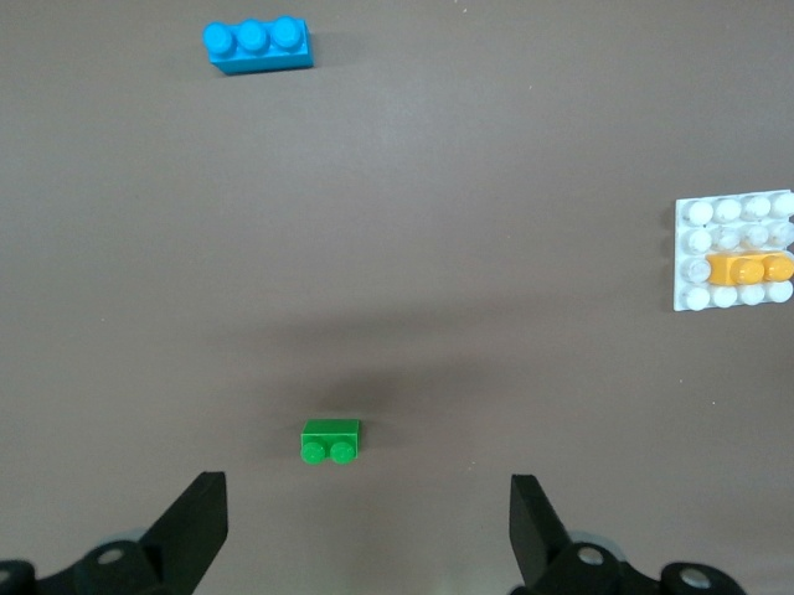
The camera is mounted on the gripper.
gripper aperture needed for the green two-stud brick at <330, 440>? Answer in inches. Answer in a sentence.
The width of the green two-stud brick at <330, 440> is 2.5 inches.
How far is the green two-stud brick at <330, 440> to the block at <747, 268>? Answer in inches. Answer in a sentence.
The segment joining the green two-stud brick at <330, 440> and the block at <747, 268> has a length of 19.4 inches.
